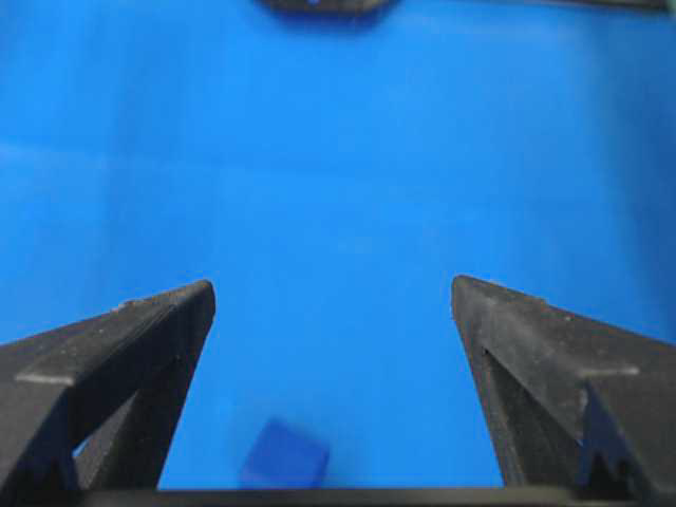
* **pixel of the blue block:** (284, 458)
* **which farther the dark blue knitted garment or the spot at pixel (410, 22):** not in view
